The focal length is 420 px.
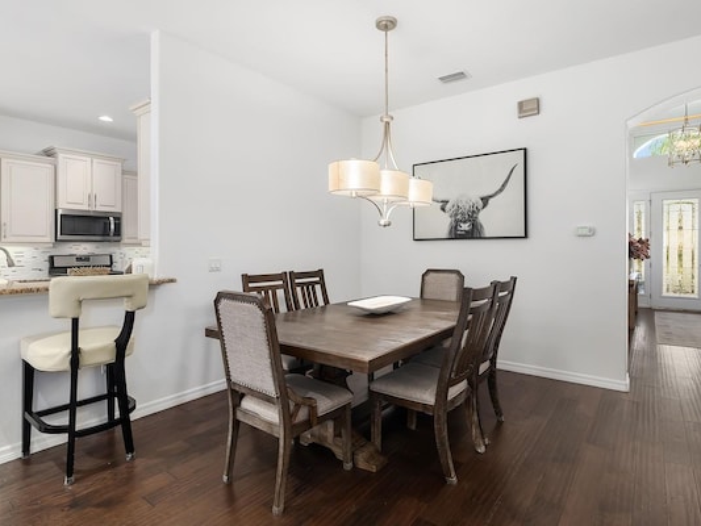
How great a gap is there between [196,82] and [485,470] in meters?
3.35

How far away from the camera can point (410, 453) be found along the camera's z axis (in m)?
2.43

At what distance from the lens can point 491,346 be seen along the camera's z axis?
2696 mm

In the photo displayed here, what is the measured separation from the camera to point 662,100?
3.40 meters

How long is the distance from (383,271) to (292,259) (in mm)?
1257

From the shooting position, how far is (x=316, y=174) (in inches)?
176

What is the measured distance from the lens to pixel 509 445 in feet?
8.31

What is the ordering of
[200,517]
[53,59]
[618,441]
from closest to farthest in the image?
[200,517] < [618,441] < [53,59]

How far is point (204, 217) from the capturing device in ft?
10.9

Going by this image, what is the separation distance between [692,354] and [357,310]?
411 centimetres

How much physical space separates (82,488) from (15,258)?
4154 mm

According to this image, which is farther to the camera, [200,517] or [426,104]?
[426,104]

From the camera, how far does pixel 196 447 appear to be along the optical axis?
8.09 ft

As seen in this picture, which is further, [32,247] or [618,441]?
[32,247]

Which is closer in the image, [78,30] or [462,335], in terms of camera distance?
[462,335]

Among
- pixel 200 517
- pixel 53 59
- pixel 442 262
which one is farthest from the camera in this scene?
pixel 442 262

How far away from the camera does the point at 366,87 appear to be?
4165 mm

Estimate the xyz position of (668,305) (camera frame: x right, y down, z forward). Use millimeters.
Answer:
(5935, 799, 8017)

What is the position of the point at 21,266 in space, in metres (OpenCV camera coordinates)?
(-4.00, 0.04, 4.92)

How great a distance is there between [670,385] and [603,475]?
199cm

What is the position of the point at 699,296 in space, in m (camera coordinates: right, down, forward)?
(6.26, 0.60, 7.74)

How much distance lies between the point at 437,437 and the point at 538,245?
8.21ft

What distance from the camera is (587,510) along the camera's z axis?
1.91 meters
